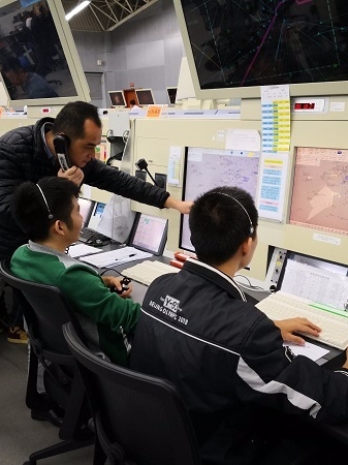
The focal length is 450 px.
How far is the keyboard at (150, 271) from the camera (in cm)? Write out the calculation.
Opposite edges: (121, 273), (179, 269)
True size ≈ 25.9 cm
Size in the image = √((179 - 121)² + (273 - 269)²) = 58 px
Distance from the camera = focal length × true size / size in the image = 450 × 25.9 / 58 = 200.9 cm
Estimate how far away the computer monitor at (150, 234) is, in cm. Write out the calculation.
Opposite edges: (155, 216), (144, 252)
True size ≈ 19.8 cm
Size in the image = √((155 - 144)² + (252 - 216)²) = 38 px
Distance from the camera = focal length × true size / size in the image = 450 × 19.8 / 38 = 234.5 cm
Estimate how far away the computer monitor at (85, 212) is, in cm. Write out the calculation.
Opposite edges: (91, 200), (83, 227)
True size ≈ 17.8 cm
Size in the image = √((91 - 83)² + (227 - 200)²) = 28 px
Distance from the camera = focal length × true size / size in the image = 450 × 17.8 / 28 = 286.1 cm
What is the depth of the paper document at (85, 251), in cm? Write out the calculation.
Opposite edges: (71, 256), (101, 249)
True size ≈ 16.5 cm
Size in the image = √((101 - 71)² + (256 - 249)²) = 31 px
Distance from the camera = focal length × true size / size in the image = 450 × 16.5 / 31 = 239.5 cm
